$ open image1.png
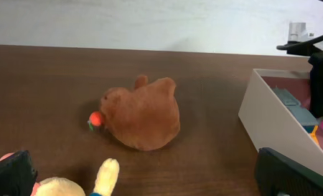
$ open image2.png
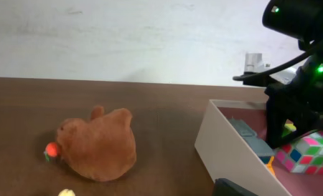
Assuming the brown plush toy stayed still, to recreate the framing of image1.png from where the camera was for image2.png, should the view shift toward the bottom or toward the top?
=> Toward the bottom
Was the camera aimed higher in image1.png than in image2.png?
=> No
